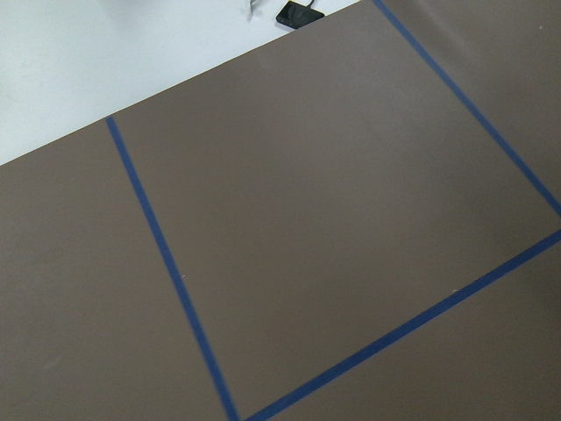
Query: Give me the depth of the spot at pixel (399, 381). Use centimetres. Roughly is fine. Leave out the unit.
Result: 39
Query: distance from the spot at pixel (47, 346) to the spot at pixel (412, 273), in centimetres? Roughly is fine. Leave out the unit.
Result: 39
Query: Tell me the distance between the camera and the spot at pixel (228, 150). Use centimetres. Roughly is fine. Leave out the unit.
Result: 50
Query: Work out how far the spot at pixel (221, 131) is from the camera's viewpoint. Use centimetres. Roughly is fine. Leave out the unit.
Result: 51
